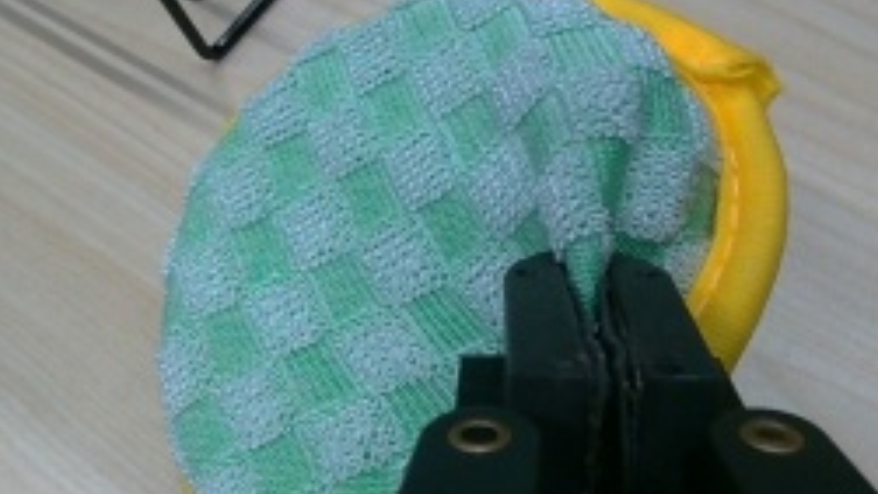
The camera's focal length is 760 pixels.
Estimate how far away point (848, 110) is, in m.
0.22
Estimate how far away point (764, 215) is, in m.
0.13
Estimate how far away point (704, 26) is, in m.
0.23
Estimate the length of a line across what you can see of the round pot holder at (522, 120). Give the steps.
Physical size: about 13.4 cm
Edge pixels: (175, 448), (743, 51)
Size in pixels = sqrt((743 - 175)^2 + (448 - 51)^2) = 693 px
